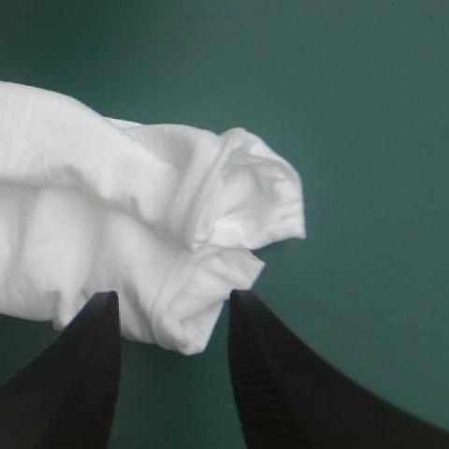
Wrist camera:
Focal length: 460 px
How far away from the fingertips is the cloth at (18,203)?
Roughly 15.2 centimetres.
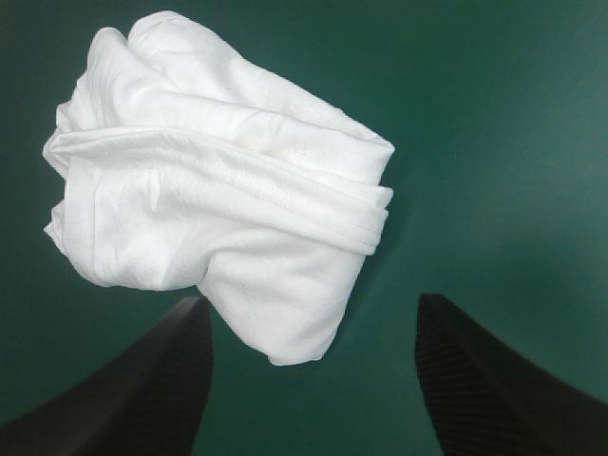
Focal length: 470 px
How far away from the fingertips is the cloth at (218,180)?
Roughly 13.4 centimetres.
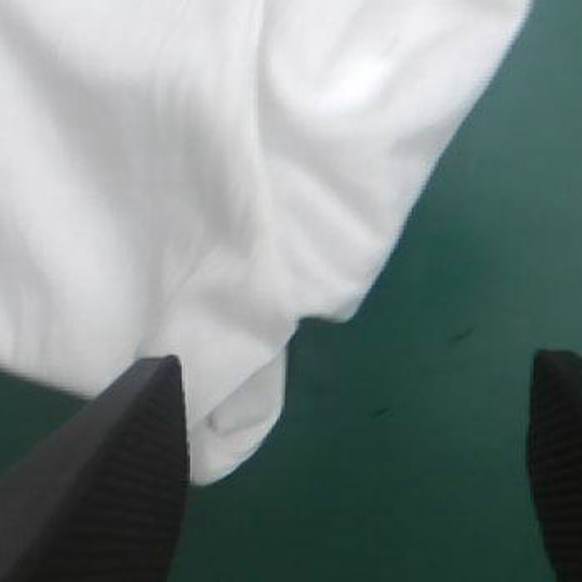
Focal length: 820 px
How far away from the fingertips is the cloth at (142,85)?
Roughly 13.7 centimetres.
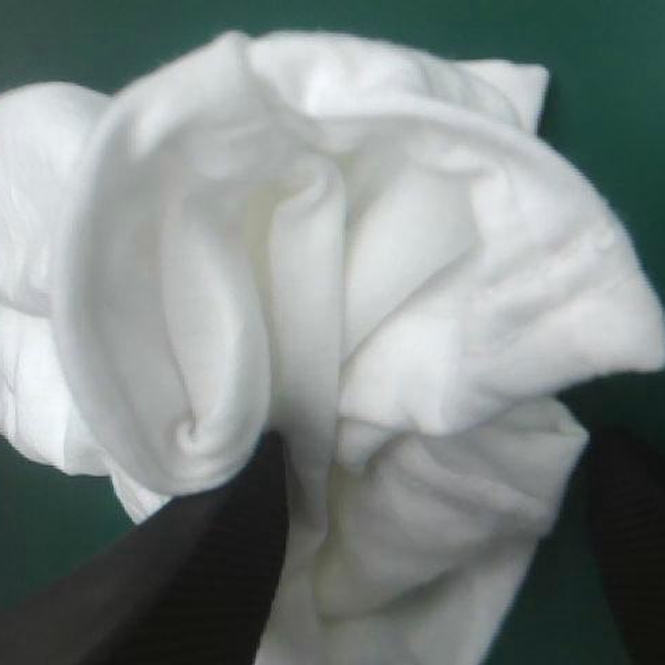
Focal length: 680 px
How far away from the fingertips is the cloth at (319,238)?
Roughly 4.9 centimetres.
